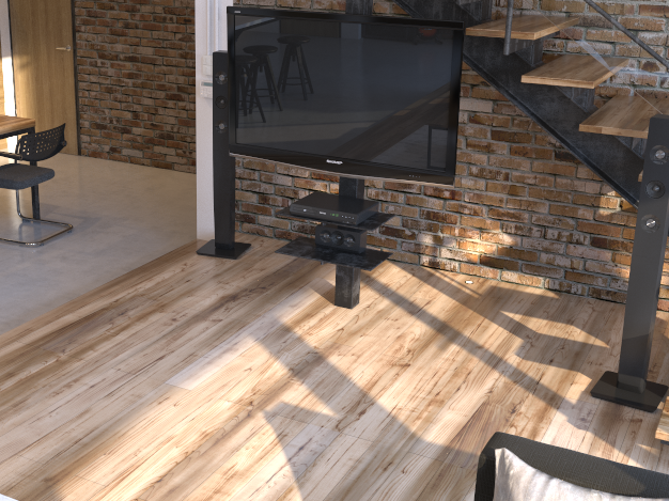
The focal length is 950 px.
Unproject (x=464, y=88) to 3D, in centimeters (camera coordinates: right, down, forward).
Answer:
(71, -89, 518)

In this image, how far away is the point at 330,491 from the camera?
3358 millimetres

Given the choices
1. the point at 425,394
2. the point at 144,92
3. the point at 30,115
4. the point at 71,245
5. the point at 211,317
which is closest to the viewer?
the point at 425,394

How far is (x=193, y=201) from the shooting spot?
293 inches

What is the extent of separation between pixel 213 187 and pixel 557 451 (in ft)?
11.2

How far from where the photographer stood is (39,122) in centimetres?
885

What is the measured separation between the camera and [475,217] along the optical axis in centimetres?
537

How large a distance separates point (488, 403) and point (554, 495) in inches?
66.3

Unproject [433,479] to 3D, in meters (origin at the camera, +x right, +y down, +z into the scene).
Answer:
(0.35, 0.82, 3.47)

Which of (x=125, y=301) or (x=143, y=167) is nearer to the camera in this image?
(x=125, y=301)

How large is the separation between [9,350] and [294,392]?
136cm

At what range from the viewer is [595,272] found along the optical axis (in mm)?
5169

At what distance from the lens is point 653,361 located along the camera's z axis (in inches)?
177

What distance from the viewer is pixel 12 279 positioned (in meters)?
5.71

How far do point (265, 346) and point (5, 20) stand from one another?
5.64m

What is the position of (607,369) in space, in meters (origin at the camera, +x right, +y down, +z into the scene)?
(1.23, 0.53, 4.40)

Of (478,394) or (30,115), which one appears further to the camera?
(30,115)

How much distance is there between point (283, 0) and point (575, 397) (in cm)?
283

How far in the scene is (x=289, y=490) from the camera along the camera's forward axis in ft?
11.0

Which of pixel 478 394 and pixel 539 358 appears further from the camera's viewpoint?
pixel 539 358

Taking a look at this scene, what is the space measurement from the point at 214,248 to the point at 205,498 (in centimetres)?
260

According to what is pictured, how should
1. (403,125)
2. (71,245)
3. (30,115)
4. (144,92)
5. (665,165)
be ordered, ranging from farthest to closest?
(30,115)
(144,92)
(71,245)
(403,125)
(665,165)

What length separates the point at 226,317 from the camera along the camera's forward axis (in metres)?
4.77
